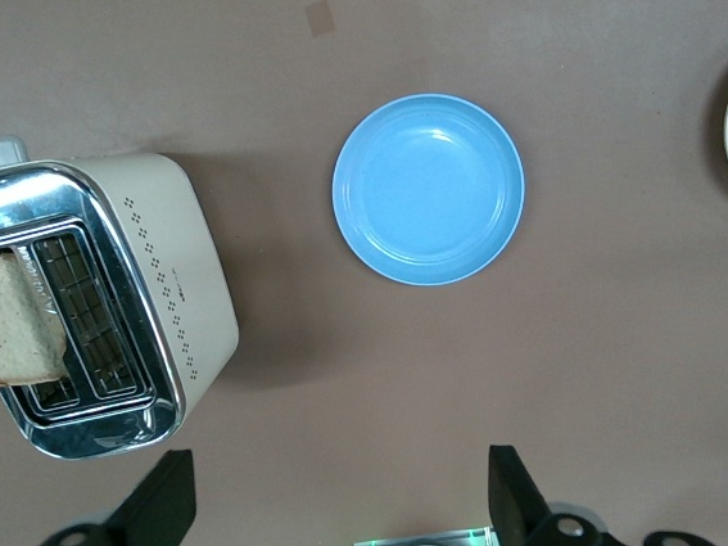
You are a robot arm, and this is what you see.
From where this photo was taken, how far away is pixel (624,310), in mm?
Roughly 561 millimeters.
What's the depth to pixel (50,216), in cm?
I'd estimate 37.5 centimeters.
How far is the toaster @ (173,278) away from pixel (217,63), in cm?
Around 23.1 centimeters, point to point.
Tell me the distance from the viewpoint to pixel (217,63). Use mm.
Approximately 511 millimeters.
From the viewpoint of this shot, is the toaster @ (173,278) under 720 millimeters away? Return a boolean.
true
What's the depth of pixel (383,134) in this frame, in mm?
Close to 511 millimeters.
